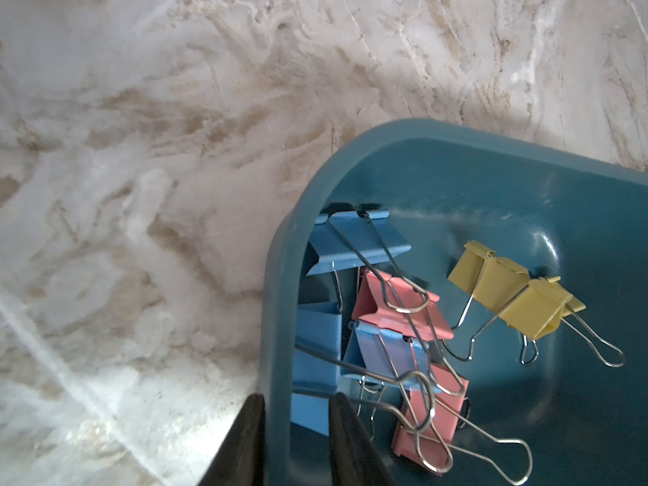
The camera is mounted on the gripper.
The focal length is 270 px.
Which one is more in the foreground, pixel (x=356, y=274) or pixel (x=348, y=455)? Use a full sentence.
Between pixel (x=356, y=274) and pixel (x=348, y=455), the lens is nearest to pixel (x=348, y=455).
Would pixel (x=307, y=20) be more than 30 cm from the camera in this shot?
nope
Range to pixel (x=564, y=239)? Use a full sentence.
The distance from the camera to pixel (x=564, y=239) is 20.2 cm.
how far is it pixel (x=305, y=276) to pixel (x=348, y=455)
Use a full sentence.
The direct distance between pixel (x=305, y=276) and pixel (x=348, y=455) works out to 6.7 cm.
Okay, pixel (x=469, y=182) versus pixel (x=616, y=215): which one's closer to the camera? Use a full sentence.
Between pixel (x=469, y=182) and pixel (x=616, y=215), the one closer to the camera is pixel (x=469, y=182).
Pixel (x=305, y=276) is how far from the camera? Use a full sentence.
Pixel (x=305, y=276) has a depth from the camera of 12.2 cm.
